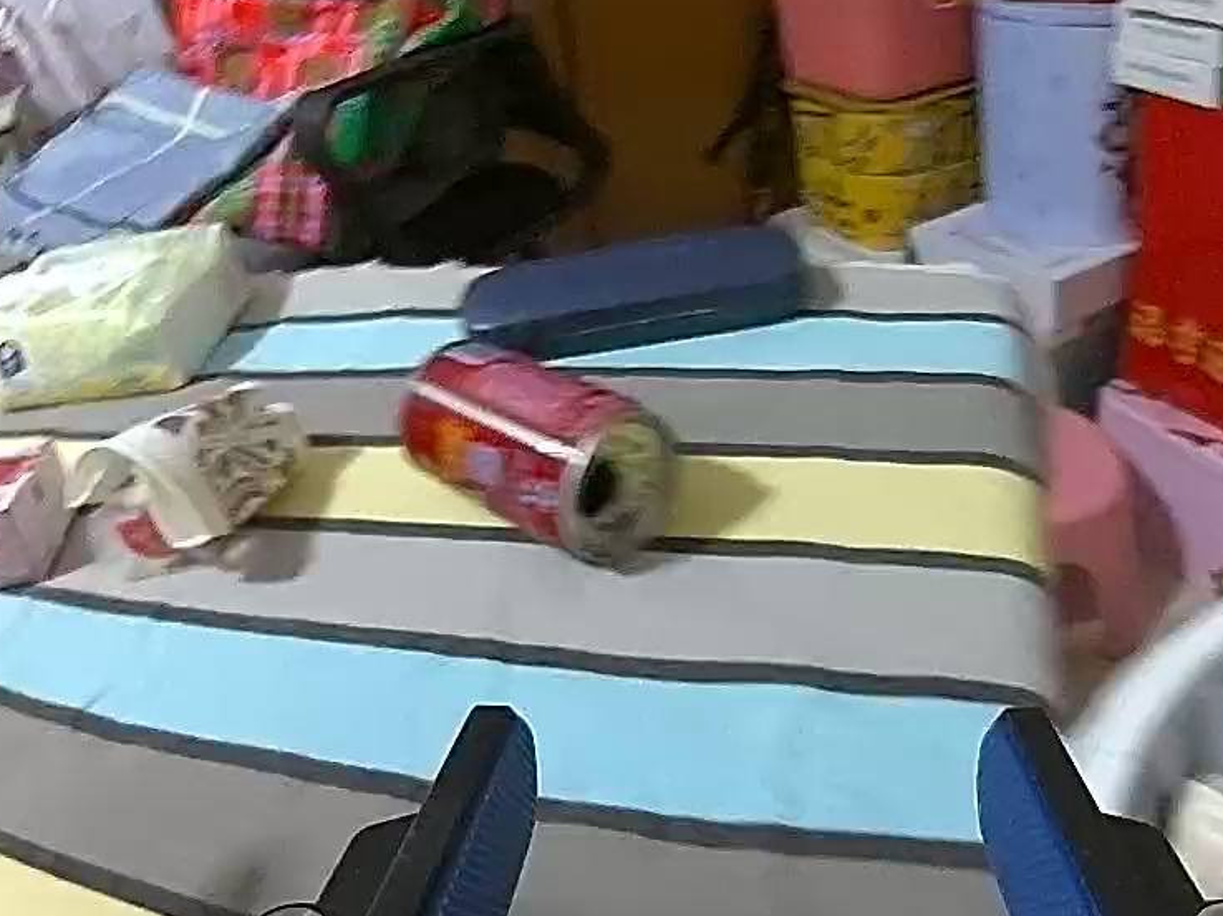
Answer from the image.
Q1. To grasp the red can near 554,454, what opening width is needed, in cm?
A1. 4.5

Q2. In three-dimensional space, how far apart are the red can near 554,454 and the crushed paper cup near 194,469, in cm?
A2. 12.4

